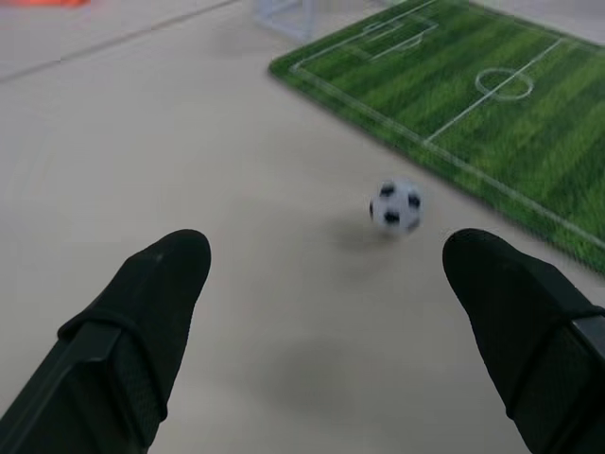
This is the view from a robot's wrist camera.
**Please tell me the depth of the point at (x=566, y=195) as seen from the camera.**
Around 7.0 inches.

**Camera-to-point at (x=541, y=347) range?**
Around 2.6 inches.

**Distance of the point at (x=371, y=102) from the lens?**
Around 9.3 inches.

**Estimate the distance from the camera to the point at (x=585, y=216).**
Around 6.7 inches.

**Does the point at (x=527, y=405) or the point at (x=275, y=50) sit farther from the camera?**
The point at (x=275, y=50).

